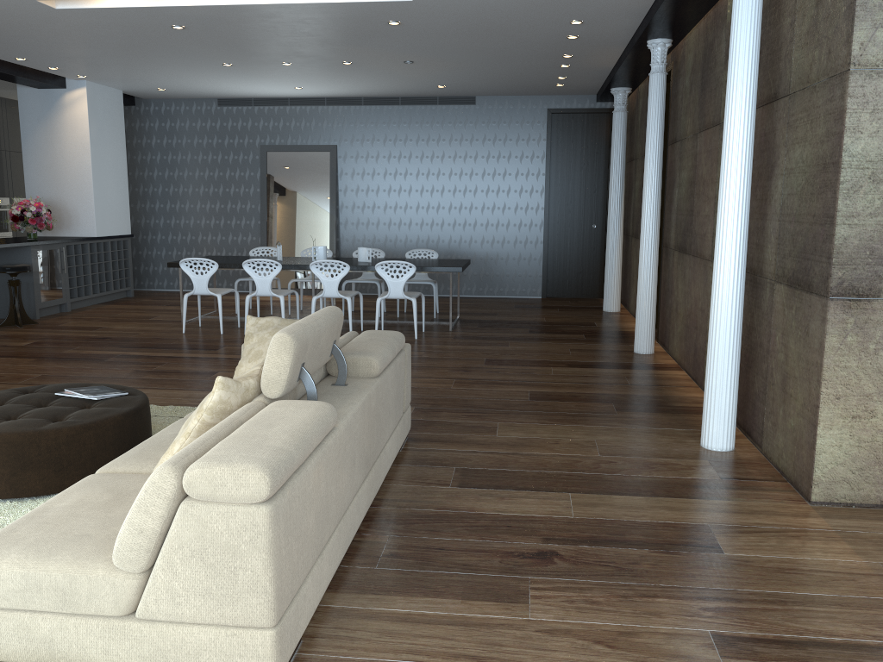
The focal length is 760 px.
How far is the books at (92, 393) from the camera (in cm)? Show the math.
Opposite edges: (56, 393), (128, 393)
True size: about 39.5 cm
Size in pixels = 128 - 56 = 72 px
Depth = focal length * true size / size in pixels = 760 * 39.5 / 72 = 416.9 cm
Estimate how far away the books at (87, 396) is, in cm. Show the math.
Opposite edges: (56, 392), (126, 395)
True size: about 38.5 cm
Size in pixels = sqrt((126 - 56)^2 + (395 - 392)^2) = 70 px
Depth = focal length * true size / size in pixels = 760 * 38.5 / 70 = 418.0 cm
